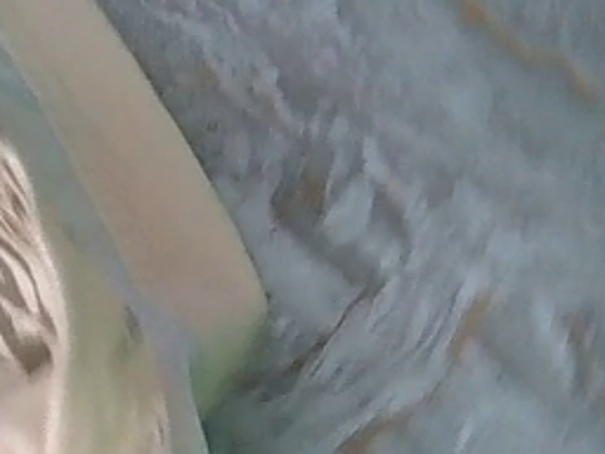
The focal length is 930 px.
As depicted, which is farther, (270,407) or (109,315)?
(270,407)

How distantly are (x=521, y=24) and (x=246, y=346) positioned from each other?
74 millimetres

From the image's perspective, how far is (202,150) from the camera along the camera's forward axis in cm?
16.2

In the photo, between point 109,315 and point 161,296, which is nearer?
point 109,315

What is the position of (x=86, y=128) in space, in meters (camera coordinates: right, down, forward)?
(-0.036, -0.016, 0.153)

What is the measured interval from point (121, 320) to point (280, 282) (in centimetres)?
4.2

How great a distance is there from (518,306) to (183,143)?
0.215 feet

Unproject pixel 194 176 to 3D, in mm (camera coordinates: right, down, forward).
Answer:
(-19, -9, 160)

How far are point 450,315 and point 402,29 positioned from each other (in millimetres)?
51

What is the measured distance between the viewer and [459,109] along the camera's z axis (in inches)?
6.41

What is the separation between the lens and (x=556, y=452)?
16.3 centimetres

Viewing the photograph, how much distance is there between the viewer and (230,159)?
0.531 feet

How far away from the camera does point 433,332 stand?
0.533ft

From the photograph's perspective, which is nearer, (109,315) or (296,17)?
(109,315)

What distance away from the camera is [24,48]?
0.15 m

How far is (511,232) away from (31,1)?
91 millimetres

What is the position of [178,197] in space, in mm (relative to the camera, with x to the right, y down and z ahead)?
(-21, -5, 158)

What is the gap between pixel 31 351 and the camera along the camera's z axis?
0.463 ft

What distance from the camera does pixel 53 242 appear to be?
12.2 centimetres

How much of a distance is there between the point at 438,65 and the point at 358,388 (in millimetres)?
59

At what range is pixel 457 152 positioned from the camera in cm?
16.3
